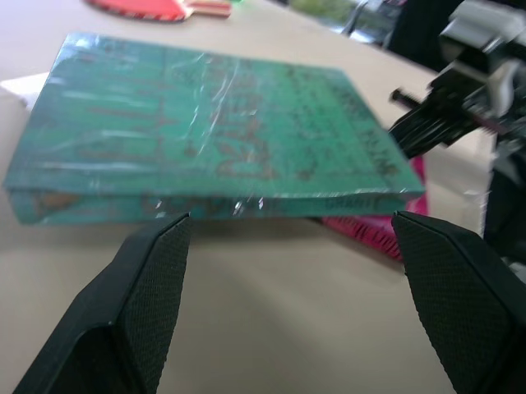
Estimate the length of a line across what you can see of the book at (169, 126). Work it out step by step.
Physical size ≈ 23.3 cm
Endpoints: (24, 129), (378, 122)
Size in pixels = sqrt((378 - 24)^2 + (129 - 122)^2) = 354 px
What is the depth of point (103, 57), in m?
0.233
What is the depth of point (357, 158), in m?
0.218
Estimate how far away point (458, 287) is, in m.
0.069
